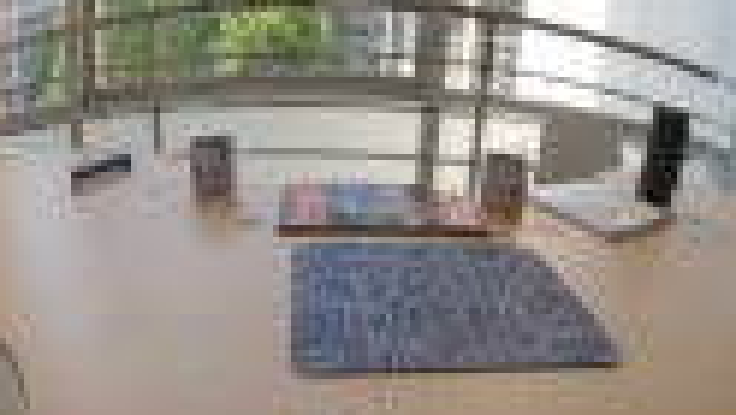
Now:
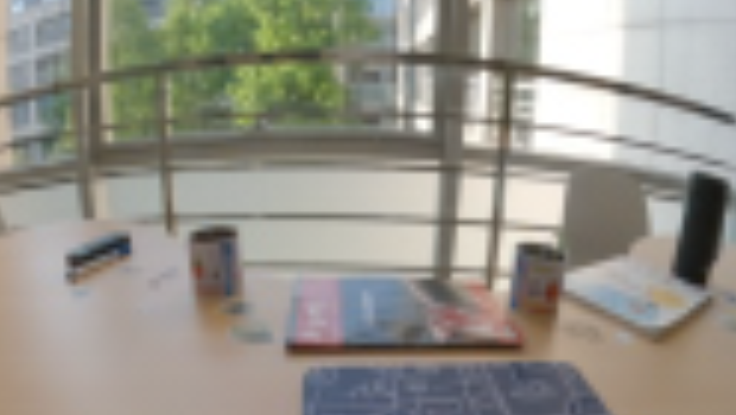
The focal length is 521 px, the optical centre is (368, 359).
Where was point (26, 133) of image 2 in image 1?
[18, 80]
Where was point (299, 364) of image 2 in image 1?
[289, 241]
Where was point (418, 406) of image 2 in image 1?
[394, 269]
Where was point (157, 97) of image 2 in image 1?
[148, 43]
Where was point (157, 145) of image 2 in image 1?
[147, 87]
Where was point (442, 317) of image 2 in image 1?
[417, 211]
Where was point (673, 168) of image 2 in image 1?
[651, 119]
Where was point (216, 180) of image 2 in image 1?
[205, 120]
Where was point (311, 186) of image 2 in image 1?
[297, 125]
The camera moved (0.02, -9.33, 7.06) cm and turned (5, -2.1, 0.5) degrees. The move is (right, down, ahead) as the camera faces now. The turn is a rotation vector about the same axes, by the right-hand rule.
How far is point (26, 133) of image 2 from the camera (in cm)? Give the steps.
Match in image 1: (18, 80)
Lens distortion: too large to triangulate
Depth by eye ≈ 185.3 cm
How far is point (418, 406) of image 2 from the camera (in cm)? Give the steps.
Match in image 1: (394, 269)
Lens distortion: small
With the camera's turn undone = (394, 269) rotated by (-5, 2.1, -0.5) degrees = (412, 315)
Parallax in y = 315 - 406 = -91 px
Pixels from centre = 315 - 359 = -44 px
Depth = (focal length × move down - pixels from centre × move ahead) / parallax = (521 × (-9.33) - (-44) × 7.06) / (-91) = (-4860.93 - (-310.64)) / (-91) = -4550.29 / (-91) = 50.0 cm
